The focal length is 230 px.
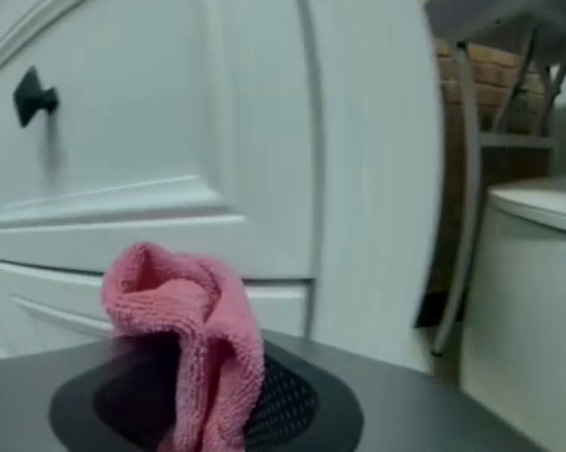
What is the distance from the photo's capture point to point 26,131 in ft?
0.275

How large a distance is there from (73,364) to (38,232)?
11.7cm

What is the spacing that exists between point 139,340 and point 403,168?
0.122m

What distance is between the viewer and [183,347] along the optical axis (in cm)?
7.2

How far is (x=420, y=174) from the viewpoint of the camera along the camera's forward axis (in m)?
0.090

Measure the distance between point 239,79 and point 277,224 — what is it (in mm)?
60

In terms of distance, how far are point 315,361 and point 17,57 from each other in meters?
0.254

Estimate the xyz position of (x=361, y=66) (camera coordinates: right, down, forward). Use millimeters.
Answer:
(33, -58, 78)

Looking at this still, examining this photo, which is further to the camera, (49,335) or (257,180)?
(49,335)

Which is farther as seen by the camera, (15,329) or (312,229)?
(15,329)

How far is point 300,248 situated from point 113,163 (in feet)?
0.331

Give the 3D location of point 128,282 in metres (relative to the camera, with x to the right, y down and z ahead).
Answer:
(-0.062, 0.025, 0.078)

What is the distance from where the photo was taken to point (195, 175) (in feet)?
0.307

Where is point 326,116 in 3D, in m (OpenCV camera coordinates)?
(0.018, -0.041, 0.085)

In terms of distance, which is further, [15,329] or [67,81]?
[15,329]

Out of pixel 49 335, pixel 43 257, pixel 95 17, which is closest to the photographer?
pixel 95 17

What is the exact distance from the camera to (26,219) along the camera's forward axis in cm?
9.5

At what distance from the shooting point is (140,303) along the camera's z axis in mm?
72

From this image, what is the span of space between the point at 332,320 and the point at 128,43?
16.7cm

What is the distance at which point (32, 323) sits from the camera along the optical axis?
123mm

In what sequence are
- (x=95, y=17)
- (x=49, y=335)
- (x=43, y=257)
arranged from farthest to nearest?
1. (x=49, y=335)
2. (x=43, y=257)
3. (x=95, y=17)

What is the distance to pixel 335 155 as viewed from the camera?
0.089 metres

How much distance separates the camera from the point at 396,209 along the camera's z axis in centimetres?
9.4
